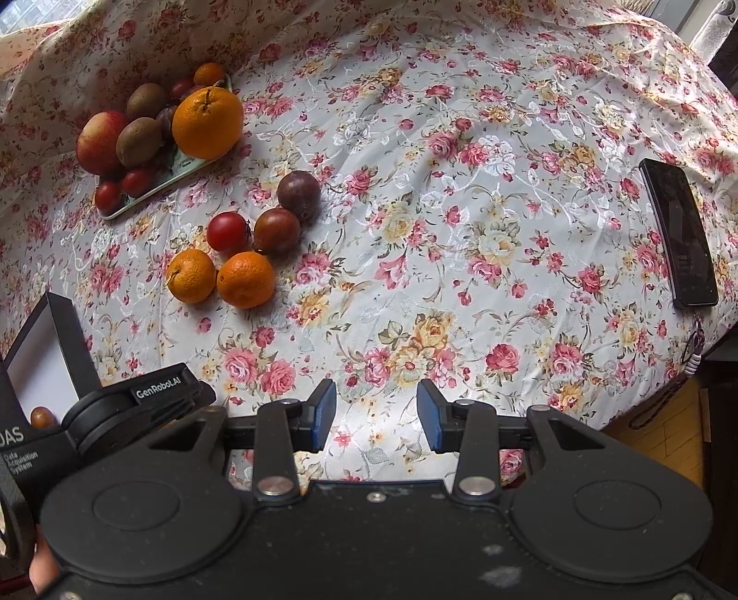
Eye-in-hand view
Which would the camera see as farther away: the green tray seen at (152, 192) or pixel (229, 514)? I'd go with the green tray seen at (152, 192).
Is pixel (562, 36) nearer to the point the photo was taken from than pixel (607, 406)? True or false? False.
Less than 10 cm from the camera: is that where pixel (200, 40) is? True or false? False.
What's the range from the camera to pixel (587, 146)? Somewhere near 27.0 cm.
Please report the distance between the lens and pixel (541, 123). Roughly 27.7 cm.
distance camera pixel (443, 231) 25.7 cm.
